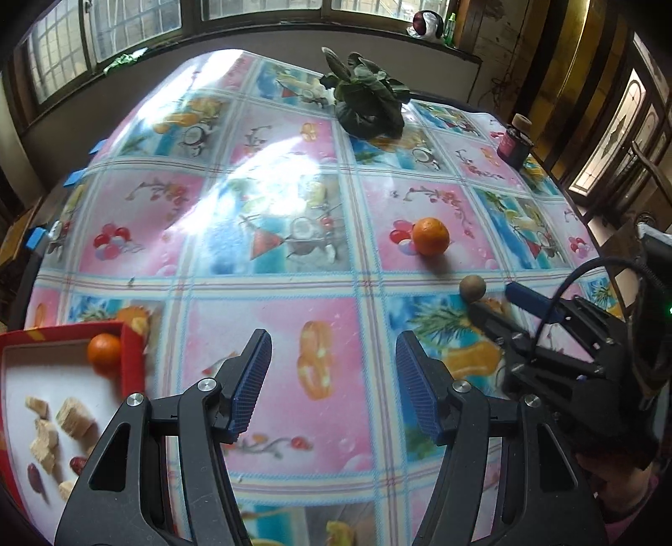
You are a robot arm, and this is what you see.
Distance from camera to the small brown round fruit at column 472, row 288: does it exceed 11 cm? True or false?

True

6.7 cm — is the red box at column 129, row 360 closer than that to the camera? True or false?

False

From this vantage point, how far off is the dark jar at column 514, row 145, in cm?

31.8

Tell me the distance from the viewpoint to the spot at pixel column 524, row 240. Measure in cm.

24.8

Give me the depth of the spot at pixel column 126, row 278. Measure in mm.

182

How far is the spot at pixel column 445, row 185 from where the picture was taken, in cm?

27.9

